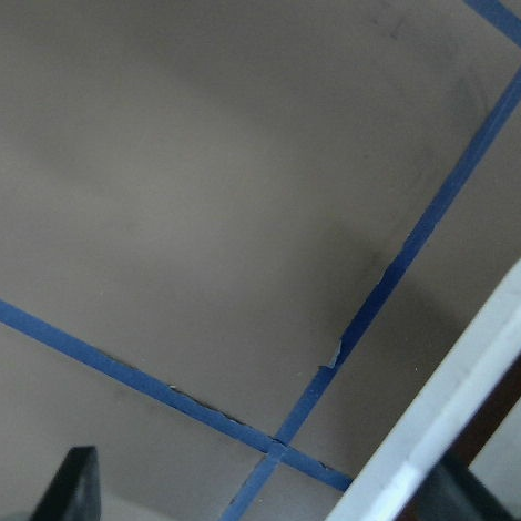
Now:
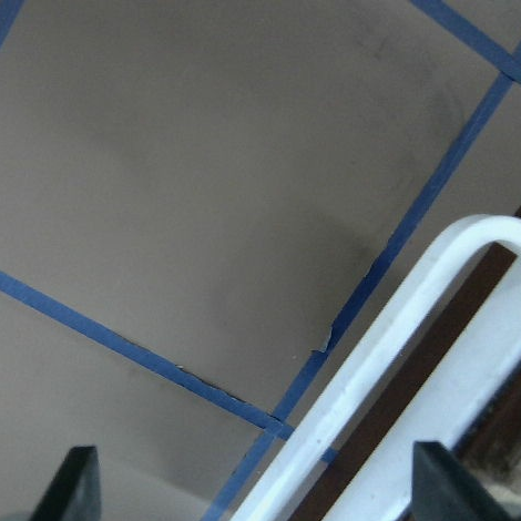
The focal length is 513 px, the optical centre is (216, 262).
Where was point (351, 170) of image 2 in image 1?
[364, 164]
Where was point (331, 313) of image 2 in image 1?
[341, 324]
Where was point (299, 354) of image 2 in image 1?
[305, 370]
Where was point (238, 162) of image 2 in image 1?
[237, 156]
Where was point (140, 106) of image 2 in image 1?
[124, 92]
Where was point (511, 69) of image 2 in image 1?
out of view
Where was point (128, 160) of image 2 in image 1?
[111, 153]
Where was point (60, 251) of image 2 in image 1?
[33, 258]
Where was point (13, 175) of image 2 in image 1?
out of view
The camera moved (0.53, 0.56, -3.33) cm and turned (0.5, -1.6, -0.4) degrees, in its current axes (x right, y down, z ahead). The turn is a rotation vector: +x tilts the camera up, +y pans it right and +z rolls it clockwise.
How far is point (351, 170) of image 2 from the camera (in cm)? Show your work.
Match in image 1: (364, 164)
Lens distortion: small
Without the rotation = (364, 164) rotated by (-0.5, 1.6, 0.4) degrees = (380, 169)
Disparity in x = 380 − 351 = 29 px
Pixels from centre = 380 − 216 = 164 px
Depth = (focal length × move right − pixels from centre × move ahead) ÷ disparity = (513 × 0.53 − 164 × (-3.33)) ÷ 29 = (271.89 − (-546.12)) ÷ 29 = 818.01 ÷ 29 = 28.2 cm
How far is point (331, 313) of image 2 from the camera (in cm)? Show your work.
Match in image 1: (341, 324)
Lens distortion: small
Without the rotation = (341, 324) rotated by (-0.5, 1.6, 0.4) degrees = (356, 330)
Disparity in x = 356 − 331 = 25 px
Pixels from centre = 356 − 216 = 140 px
Depth = (focal length × move right − pixels from centre × move ahead) ÷ disparity = (513 × 0.53 − 140 × (-3.33)) ÷ 25 = (271.89 − (-466.2)) ÷ 25 = 738.09 ÷ 25 = 29.5 cm
